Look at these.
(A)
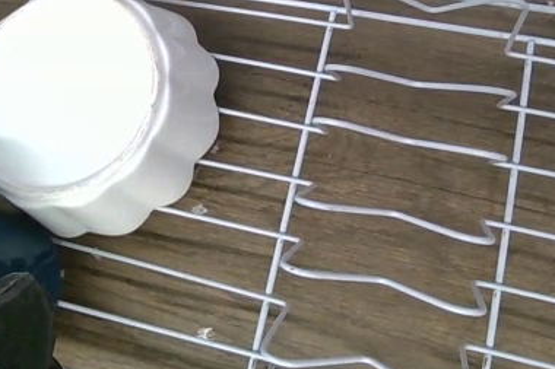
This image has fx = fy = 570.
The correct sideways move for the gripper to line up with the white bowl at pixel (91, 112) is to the left.
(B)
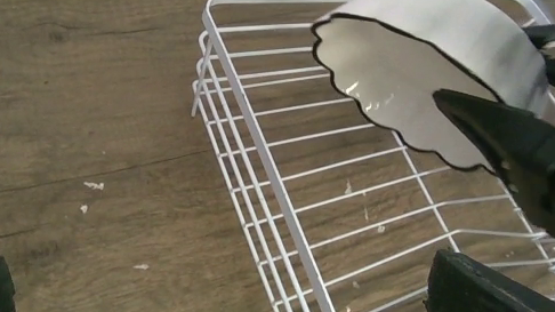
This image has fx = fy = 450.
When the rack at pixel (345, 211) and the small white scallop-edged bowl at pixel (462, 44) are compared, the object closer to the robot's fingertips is the small white scallop-edged bowl.
